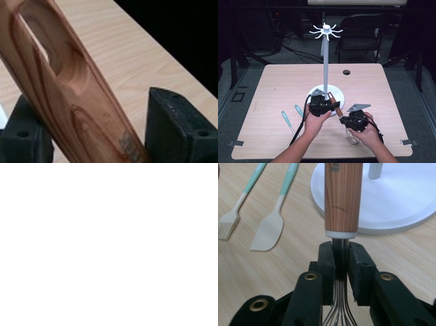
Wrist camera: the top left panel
Query: Need depth of point column 95, row 35 from the camera. [cm] Leave out the unit.
Result: 40.2
Query: Need depth of the wooden handle at pixel column 85, row 120 from the camera. [cm] Leave out the unit.
Result: 8.6
Query: Need depth of point column 10, row 131 from the camera. [cm] Leave out the unit.
Result: 7.9
Query: Need depth of point column 37, row 127 from the camera. [cm] Leave out the unit.
Result: 8.3
